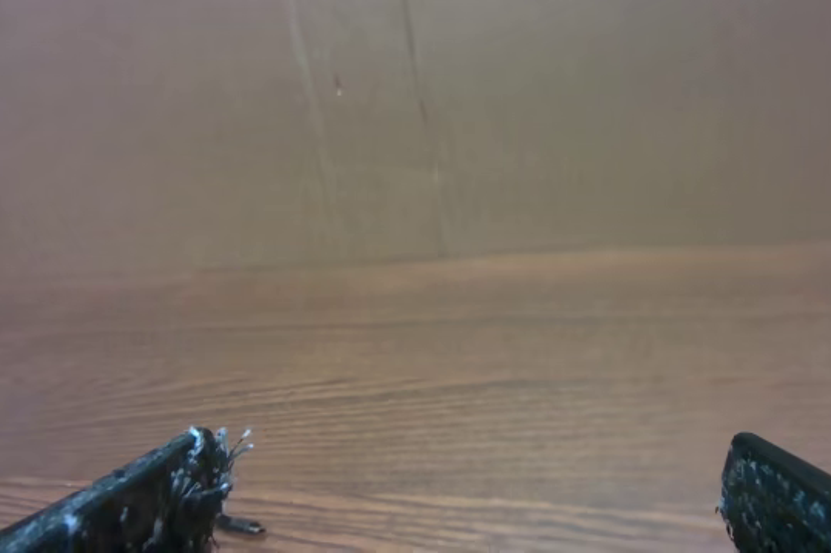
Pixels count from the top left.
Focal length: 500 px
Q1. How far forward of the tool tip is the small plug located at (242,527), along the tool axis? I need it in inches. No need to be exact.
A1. 6

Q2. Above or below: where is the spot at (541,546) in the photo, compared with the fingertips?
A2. below

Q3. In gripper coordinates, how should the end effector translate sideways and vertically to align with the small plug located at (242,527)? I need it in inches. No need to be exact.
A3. 6 left, 8 down

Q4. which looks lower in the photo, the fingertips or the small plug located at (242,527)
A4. the small plug located at (242,527)

